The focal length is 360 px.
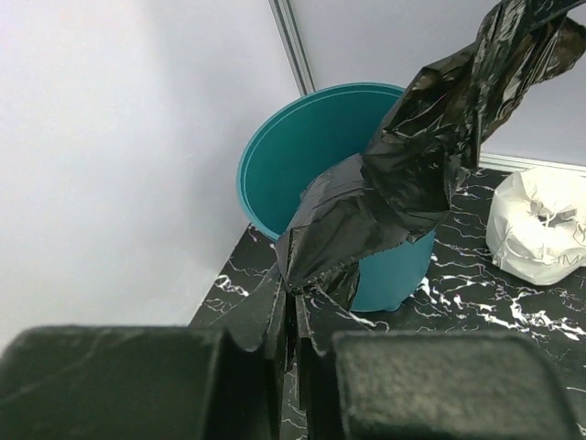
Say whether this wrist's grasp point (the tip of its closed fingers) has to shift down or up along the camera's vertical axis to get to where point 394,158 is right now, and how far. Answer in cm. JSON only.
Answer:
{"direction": "up", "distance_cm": 4.7}

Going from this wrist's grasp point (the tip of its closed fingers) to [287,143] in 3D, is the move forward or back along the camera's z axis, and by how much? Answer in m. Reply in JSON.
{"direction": "forward", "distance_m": 0.355}

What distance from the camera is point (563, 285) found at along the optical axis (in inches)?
20.14

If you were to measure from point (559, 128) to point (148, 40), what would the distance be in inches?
26.26

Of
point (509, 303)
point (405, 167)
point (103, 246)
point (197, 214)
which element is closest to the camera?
point (405, 167)

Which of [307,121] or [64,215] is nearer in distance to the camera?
[64,215]

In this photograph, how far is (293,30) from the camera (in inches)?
26.63

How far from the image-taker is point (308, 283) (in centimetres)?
11.8

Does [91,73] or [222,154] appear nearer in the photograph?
[91,73]

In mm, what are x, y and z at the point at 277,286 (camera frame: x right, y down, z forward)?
(-5, 20, 113)

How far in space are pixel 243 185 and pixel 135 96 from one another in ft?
0.63

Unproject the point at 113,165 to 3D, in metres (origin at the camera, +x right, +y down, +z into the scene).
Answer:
(-0.235, -0.075, 0.460)

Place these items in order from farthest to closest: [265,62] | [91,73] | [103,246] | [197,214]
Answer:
1. [265,62]
2. [197,214]
3. [103,246]
4. [91,73]

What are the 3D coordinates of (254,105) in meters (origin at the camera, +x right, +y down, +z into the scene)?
(-0.076, -0.222, 0.673)

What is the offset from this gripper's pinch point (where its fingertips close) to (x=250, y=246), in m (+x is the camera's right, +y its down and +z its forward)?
(-0.086, 0.026, 0.567)

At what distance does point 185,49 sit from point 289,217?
0.29m

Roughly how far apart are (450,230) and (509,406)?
2.070 ft

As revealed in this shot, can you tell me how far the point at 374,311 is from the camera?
20.76 inches

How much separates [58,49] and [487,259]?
2.093 feet

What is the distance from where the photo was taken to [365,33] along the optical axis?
63.3cm

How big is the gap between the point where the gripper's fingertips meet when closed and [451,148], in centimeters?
8.7

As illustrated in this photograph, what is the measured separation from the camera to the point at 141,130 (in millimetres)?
483

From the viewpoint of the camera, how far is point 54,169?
15.75 inches

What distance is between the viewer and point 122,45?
43.3cm

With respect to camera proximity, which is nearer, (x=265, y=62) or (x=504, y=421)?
(x=504, y=421)

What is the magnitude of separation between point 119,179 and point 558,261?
594 mm

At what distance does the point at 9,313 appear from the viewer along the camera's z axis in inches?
15.57
